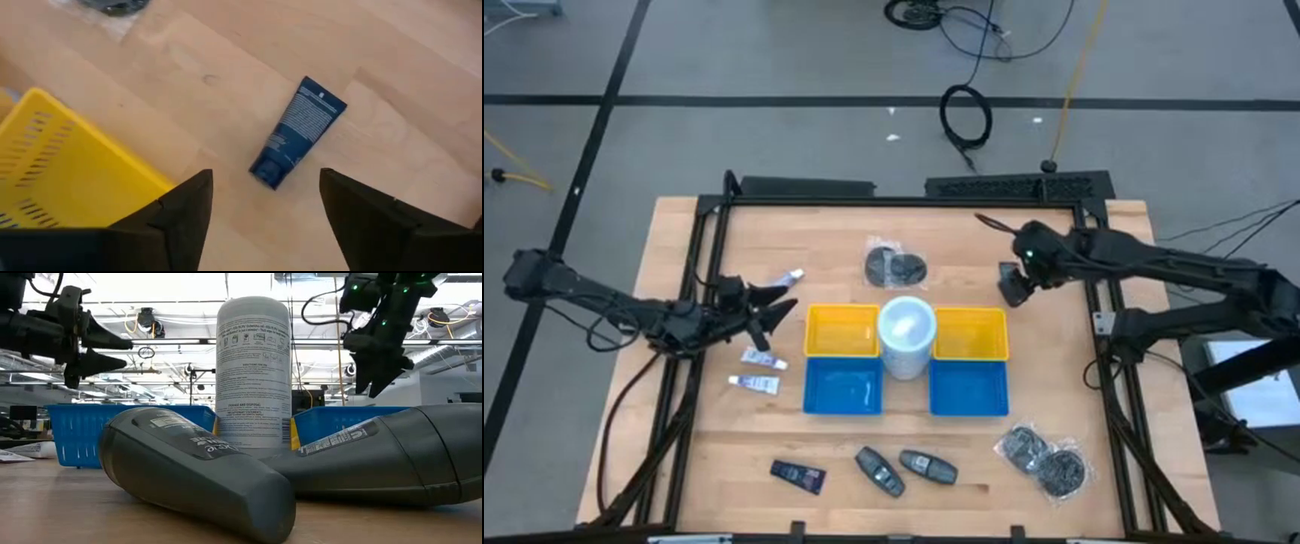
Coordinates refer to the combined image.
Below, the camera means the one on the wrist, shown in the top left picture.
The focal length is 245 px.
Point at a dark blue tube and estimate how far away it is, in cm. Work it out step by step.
Position in the image: (296, 130)
Opposite edges: (261, 180), (326, 90)
Span in the image = √((326 − 261)² + (180 − 90)²) = 111 px
Actual span ≈ 9.7 cm
Depth = focal length × actual span ÷ span in the image = 245 × 9.7 ÷ 111 = 21.4 cm
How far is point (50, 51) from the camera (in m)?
0.24
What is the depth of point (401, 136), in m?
0.21
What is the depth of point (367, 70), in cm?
21.7
